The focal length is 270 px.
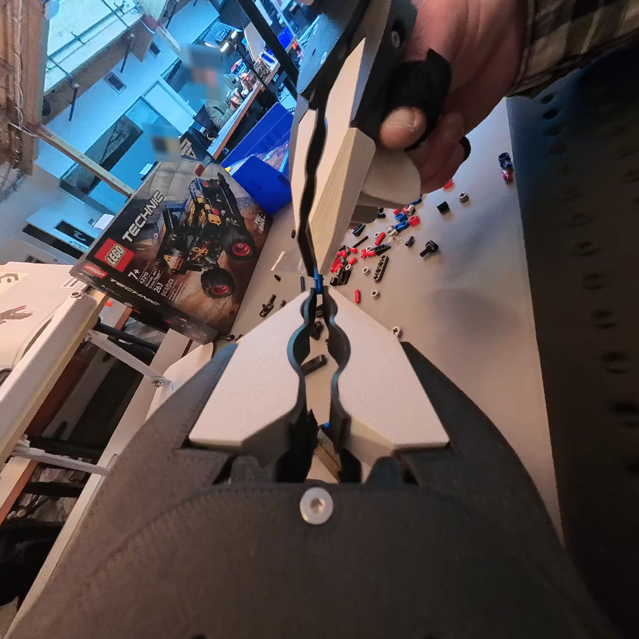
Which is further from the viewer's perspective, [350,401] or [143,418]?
[143,418]

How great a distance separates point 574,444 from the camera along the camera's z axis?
0.375ft

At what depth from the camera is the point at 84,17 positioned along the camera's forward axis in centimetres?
452.7

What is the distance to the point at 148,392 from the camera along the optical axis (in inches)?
20.24

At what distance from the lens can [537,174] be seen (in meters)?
0.183

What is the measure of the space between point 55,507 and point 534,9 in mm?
3568

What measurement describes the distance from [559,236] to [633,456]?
116 mm

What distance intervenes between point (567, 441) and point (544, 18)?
0.722 feet

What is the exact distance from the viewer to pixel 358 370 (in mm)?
84

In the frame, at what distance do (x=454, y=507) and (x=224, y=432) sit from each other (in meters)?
0.051

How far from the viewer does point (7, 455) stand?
240 millimetres

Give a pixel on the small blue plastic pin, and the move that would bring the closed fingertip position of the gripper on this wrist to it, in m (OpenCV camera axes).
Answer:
(317,281), offset (-0.001, -0.005, -0.012)

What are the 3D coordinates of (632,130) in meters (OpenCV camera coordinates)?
(0.181, -0.109, 0.155)

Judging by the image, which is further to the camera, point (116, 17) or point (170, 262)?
point (116, 17)

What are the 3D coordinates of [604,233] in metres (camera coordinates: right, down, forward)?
(0.148, -0.045, 0.139)

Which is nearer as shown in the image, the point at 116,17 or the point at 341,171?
the point at 341,171

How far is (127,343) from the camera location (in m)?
1.250

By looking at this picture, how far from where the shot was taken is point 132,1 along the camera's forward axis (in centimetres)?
486.7
